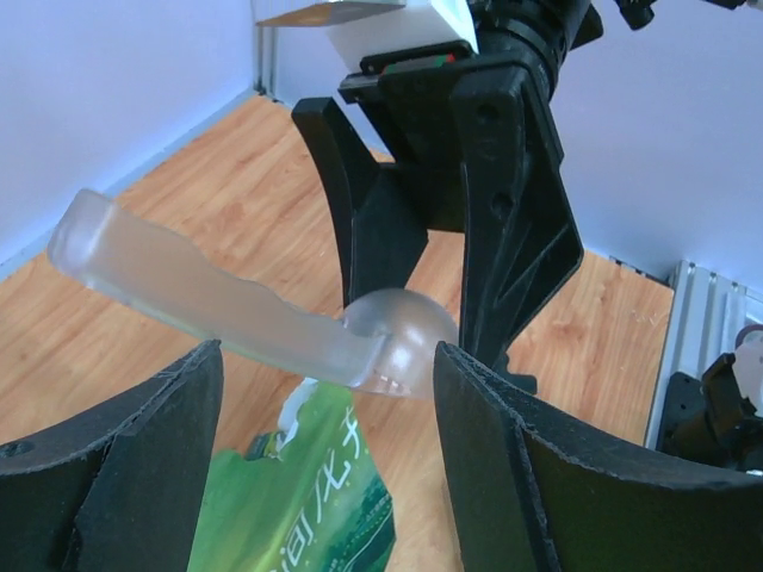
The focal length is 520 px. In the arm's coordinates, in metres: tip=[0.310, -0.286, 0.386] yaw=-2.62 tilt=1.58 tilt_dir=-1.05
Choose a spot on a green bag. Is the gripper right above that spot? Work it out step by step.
Green bag: pixel (295, 515)
Going straight down, the gripper lands at: (301, 529)
Error right in the picture ≈ -0.005 m
Error up in the picture ≈ 0.004 m
Picture right, in the arm's axes = (cos(yaw), sin(yaw)) = (cos(-2.62), sin(-2.62)) = (-0.867, -0.498)
Picture up, in the arm's axes = (-sin(yaw), cos(yaw)) = (0.498, -0.867)
Move = error right × picture right + error up × picture up = -0.005 × (-0.867, -0.498) + 0.004 × (0.498, -0.867) = (0.006, -0.001) m
Goal = tip + move = (0.310, -0.286) + (0.006, -0.001) = (0.316, -0.287) m
Length of the move = √(0.006² + (-0.001)²) = 0.006 m
Lined up (within 0.02 m)? 0.006 < 0.02, so yes
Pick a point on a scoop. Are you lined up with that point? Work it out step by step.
Scoop: pixel (134, 261)
Going straight down, the gripper lands at: (301, 529)
Error right in the picture ≈ -0.051 m
Error up in the picture ≈ 0.005 m
Picture right, in the arm's axes = (cos(yaw), sin(yaw)) = (cos(-2.62), sin(-2.62)) = (-0.867, -0.498)
Picture up, in the arm's axes = (-sin(yaw), cos(yaw)) = (0.498, -0.867)
Move = error right × picture right + error up × picture up = -0.051 × (-0.867, -0.498) + 0.005 × (0.498, -0.867) = (0.047, 0.021) m
Goal = tip + move = (0.310, -0.286) + (0.047, 0.021) = (0.357, -0.265) m
Length of the move = √(0.047² + 0.021²) = 0.051 m
Lined up (within 0.02 m)? 0.051 ≥ 0.02, so no
